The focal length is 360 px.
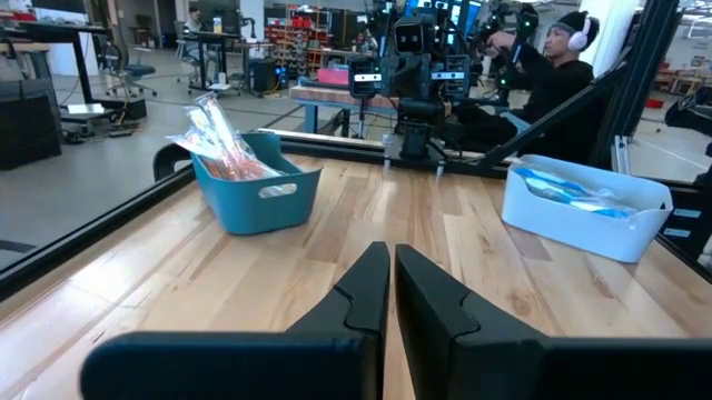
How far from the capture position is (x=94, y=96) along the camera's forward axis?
3.950 m

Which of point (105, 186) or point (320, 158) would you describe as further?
point (105, 186)

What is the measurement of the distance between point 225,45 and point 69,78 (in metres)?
1.877

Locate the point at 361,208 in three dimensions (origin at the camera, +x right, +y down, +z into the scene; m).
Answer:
(0.004, 0.008, 0.555)

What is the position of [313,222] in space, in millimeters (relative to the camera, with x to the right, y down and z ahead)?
(-62, 28, 501)

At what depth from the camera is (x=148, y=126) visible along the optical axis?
3.970 metres

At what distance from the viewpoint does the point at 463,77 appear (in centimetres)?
54.9

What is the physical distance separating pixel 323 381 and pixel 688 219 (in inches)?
37.44

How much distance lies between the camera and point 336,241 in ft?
1.516

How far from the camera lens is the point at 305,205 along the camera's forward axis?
48.0 centimetres

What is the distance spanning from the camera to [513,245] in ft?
1.612

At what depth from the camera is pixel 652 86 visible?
2.082 ft

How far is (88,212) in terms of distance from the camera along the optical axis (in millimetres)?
2227

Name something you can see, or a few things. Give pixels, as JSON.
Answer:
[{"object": "person", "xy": [551, 72]}]

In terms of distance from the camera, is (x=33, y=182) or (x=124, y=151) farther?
(x=124, y=151)

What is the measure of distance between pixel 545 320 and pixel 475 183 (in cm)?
37.7

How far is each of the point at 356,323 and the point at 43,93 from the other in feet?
12.996

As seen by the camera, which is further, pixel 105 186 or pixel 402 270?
pixel 105 186
